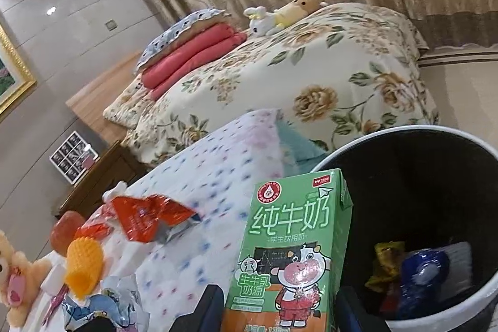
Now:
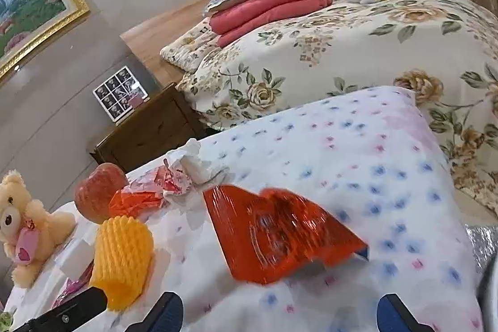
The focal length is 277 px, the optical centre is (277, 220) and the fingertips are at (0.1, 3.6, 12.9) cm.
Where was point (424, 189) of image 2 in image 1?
[240, 175]
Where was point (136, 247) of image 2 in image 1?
[91, 254]
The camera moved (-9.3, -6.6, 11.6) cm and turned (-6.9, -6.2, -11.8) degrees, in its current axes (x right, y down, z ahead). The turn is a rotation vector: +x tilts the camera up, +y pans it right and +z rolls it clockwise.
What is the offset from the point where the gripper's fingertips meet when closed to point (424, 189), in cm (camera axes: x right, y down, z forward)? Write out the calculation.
Match in image 1: (240, 175)
Lens distortion: too large to triangulate
Estimated depth ~ 17.0 cm
Right of the camera ~ 10.0 cm
Down from the camera ~ -2.1 cm
From the fingertips = (right, down, depth) - fingertips = (10.0, -2.1, 17.0) - (0.1, 3.6, 12.9) = (9.9, -5.7, 4.1) cm
If I closed now, would that point be between the fingertips? no
